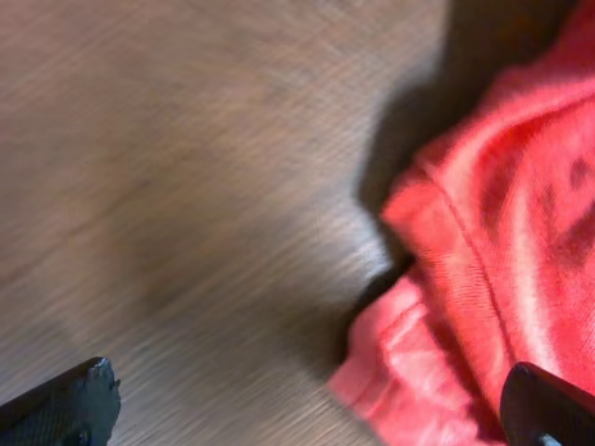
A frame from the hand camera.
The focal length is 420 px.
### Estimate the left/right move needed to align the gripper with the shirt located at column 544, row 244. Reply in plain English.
Roughly 7.1 cm to the right.

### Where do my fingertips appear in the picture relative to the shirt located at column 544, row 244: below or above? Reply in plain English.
In the picture, the fingertips are below the shirt located at column 544, row 244.

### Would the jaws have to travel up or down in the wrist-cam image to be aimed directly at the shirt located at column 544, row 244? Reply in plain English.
The gripper should go up.

